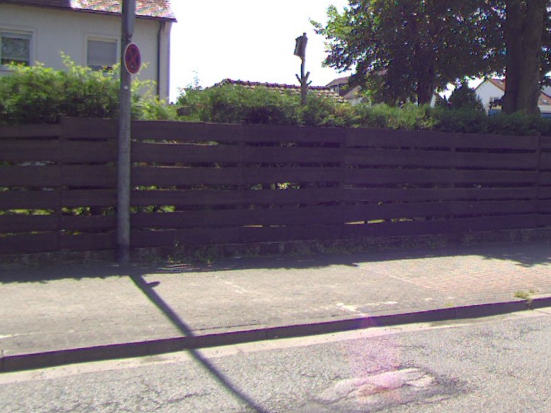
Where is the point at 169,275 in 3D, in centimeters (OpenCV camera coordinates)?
(-121, 76, 833)

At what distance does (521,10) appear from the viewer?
16.7 meters

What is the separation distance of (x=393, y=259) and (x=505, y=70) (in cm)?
998

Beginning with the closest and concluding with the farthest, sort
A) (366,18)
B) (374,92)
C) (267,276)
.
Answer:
(267,276), (366,18), (374,92)

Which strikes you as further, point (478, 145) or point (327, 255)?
point (478, 145)

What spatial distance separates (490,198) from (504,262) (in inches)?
107

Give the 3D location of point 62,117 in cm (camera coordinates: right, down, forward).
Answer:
(-265, -108, 900)

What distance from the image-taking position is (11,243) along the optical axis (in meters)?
8.88

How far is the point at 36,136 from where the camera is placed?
9085 mm

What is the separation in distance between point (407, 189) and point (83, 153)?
5028 millimetres

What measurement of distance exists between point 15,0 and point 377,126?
19.1 metres

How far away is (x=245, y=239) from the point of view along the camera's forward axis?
10.2m

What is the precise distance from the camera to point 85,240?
925cm

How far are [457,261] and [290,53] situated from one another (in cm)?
413

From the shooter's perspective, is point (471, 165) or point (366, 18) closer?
point (471, 165)

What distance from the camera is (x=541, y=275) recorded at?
8463mm

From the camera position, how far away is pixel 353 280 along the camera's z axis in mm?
7949

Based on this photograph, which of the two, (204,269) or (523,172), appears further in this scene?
(523,172)

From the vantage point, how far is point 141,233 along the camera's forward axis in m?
9.47

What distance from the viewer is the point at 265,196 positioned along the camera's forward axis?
33.3ft

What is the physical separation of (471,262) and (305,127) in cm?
310

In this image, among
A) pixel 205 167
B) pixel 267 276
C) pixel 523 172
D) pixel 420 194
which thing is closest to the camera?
pixel 267 276

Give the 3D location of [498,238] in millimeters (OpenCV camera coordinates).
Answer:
(3959, 558, 12009)
